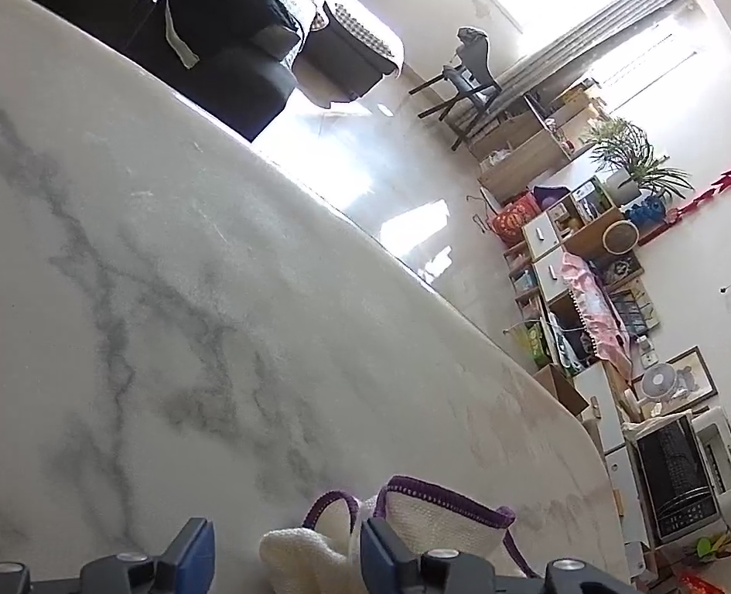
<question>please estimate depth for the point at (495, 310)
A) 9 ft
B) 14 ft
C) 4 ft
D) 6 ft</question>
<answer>A</answer>
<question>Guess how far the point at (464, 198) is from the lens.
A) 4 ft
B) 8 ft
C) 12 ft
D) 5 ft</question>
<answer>C</answer>
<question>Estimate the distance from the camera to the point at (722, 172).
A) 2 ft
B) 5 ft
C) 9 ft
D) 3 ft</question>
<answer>C</answer>
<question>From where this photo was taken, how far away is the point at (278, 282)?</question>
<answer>1 ft.</answer>
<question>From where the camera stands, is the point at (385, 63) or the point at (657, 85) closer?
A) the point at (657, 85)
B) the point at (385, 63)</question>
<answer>B</answer>
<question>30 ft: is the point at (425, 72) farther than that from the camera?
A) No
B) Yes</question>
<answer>A</answer>
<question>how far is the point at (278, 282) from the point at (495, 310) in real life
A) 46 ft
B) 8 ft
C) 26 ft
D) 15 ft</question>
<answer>B</answer>
